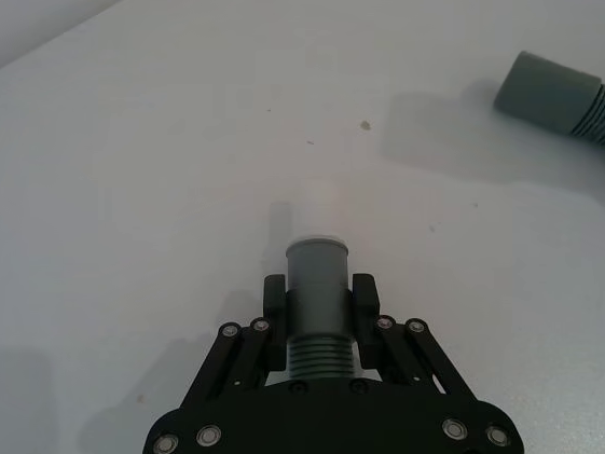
The distance from the surface at <288, 429> to the surface at <564, 36> is 293 millimeters.
The distance from the surface at <23, 152> to the surface at <231, 180> is 109 millimeters.
The distance from the surface at <115, 411> to the surface at <329, 84> is 193 millimeters.
From the camera's viewpoint, the closer of the surface at <115, 411> and the surface at <428, 164> is the surface at <115, 411>.
The photo places the surface at <564, 36> at a depth of 268 millimeters.
Seen from the camera, the surface at <23, 152> lies at a depth of 217 millimeters.
The distance between the lens and the surface at <329, 84> is 242 millimeters.
